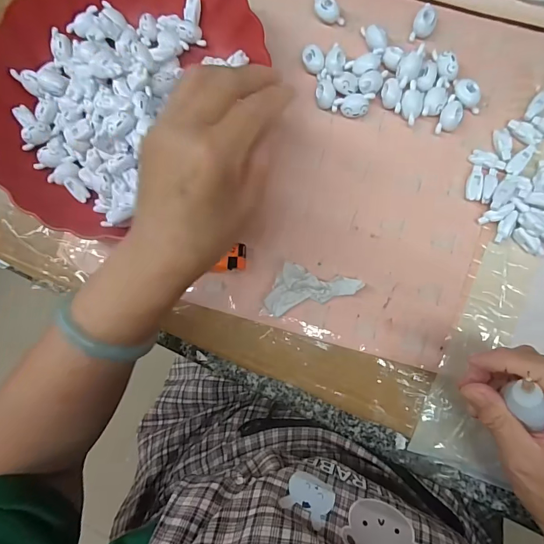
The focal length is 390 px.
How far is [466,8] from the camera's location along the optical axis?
1.084 feet

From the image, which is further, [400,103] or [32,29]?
[32,29]

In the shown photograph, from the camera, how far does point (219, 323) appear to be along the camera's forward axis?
34.4 centimetres

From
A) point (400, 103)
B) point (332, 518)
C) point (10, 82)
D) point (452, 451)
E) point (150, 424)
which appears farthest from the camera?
point (150, 424)

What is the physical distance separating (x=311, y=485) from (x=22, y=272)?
12.83 inches

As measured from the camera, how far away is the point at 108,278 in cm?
25.2

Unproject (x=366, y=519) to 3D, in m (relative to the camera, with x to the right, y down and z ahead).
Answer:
(0.062, 0.163, 0.243)

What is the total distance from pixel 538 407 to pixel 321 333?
0.16m

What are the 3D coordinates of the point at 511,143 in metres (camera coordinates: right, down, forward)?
(0.198, -0.106, 0.307)

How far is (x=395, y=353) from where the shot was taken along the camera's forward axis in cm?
31.1

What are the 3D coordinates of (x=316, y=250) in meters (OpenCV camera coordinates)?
(0.040, -0.018, 0.335)

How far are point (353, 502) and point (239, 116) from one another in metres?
0.25

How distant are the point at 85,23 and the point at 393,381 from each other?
0.42 metres

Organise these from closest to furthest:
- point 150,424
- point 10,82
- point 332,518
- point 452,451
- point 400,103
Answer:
point 332,518 < point 452,451 < point 400,103 < point 10,82 < point 150,424

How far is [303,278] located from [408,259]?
3.58 inches

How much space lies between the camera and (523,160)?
0.30 m

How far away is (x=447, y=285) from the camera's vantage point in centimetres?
31.0

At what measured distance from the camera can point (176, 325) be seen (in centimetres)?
35.4

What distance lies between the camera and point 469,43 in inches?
13.09

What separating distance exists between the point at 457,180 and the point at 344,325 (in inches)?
6.17

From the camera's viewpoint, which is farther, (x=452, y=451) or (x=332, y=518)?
(x=452, y=451)

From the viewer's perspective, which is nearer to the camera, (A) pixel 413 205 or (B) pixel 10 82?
(A) pixel 413 205

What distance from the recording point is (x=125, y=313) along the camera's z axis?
25.0cm
